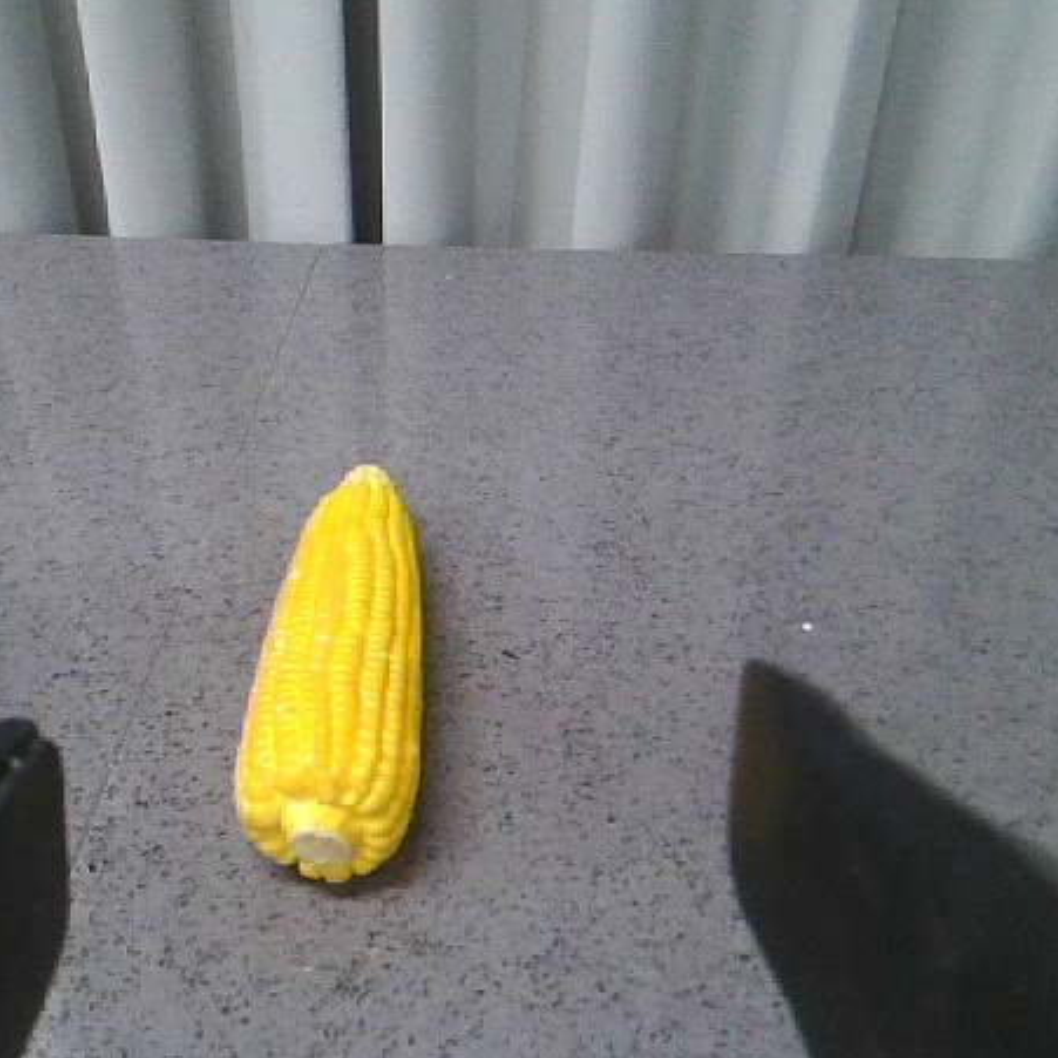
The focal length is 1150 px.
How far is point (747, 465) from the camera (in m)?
0.49
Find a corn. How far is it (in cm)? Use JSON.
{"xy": [329, 749], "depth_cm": 30.8}
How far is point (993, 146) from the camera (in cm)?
64.8
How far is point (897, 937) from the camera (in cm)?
8.5
